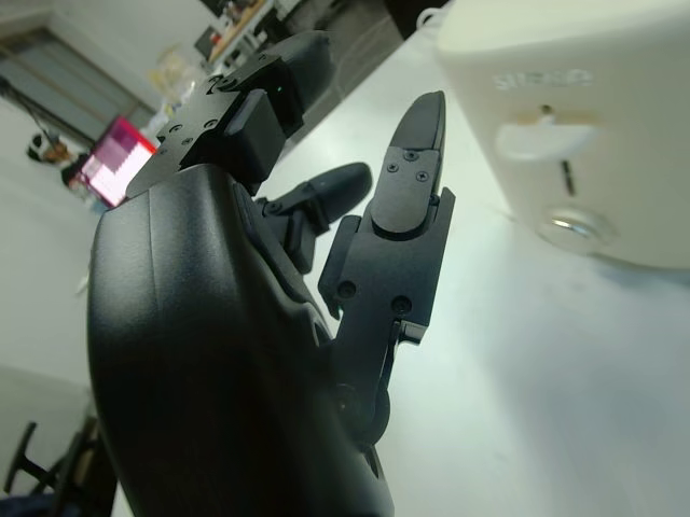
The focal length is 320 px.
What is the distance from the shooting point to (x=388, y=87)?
0.450 metres

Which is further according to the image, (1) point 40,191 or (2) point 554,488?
(1) point 40,191

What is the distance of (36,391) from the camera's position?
1.202 m

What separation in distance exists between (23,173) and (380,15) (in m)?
2.382

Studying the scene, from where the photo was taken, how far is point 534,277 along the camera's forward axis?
0.209 metres

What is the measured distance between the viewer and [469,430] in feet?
0.617

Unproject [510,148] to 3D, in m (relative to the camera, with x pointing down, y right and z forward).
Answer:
(-0.043, 0.073, 0.134)

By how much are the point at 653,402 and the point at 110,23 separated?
386.2cm

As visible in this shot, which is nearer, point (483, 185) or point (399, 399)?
point (399, 399)

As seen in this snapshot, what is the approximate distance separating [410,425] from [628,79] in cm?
20.7

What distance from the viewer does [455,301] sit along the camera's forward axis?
0.762 ft

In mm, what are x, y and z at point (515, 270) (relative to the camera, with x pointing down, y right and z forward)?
(14, 122, 218)

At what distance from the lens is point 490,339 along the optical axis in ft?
0.676

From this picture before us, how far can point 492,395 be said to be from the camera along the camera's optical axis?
0.623ft

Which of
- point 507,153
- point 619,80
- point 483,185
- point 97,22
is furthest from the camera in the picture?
point 97,22

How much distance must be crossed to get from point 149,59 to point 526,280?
12.089 ft

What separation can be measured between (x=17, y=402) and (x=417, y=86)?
1646 mm

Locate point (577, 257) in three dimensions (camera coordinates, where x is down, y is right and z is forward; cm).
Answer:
(0.5, 15.0, 19.9)

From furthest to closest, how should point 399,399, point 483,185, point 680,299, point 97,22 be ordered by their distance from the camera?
1. point 97,22
2. point 483,185
3. point 399,399
4. point 680,299

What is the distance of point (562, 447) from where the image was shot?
0.160 m

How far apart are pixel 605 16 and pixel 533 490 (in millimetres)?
203

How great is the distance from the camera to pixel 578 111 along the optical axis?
0.117m

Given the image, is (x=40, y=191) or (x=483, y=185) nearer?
(x=483, y=185)
